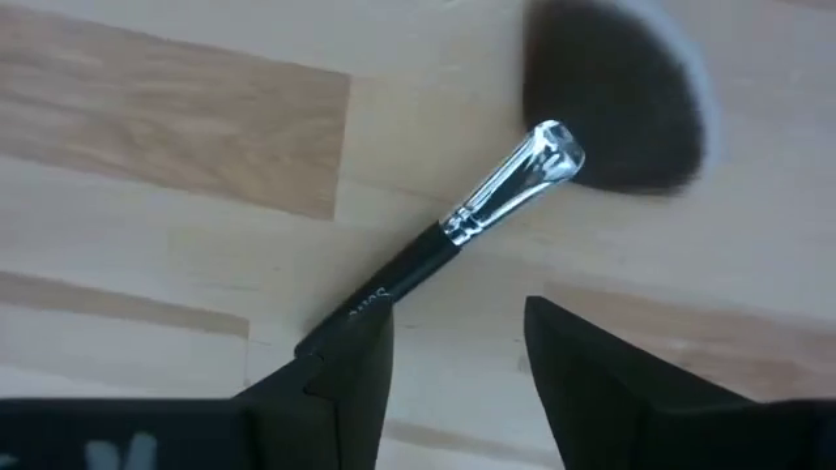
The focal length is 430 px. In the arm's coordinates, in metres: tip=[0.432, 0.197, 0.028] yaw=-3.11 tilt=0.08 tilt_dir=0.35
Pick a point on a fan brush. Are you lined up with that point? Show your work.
Fan brush: pixel (503, 210)
Spot straight below the gripper: (459, 258)
Error right in the picture ~ 0.012 m
Error up in the picture ~ 0.020 m
Picture right, in the arm's axes = (cos(yaw), sin(yaw)) = (cos(-3.11), sin(-3.11)) = (-1.000, -0.032)
Picture up, in the arm's axes = (-sin(yaw), cos(yaw)) = (0.032, -1.000)
Move = error right * picture right + error up * picture up = 0.012 * (-1.000, -0.032) + 0.020 * (0.032, -1.000) = (-0.011, -0.020) m
Target = tip + move = (0.432, 0.197) + (-0.011, -0.020) = (0.421, 0.177) m
Distance to move = sqrt((-0.011)**2 + (-0.020)**2) = 0.023 m
Lined up (within 0.02 m)? 0.023 >= 0.02, so no
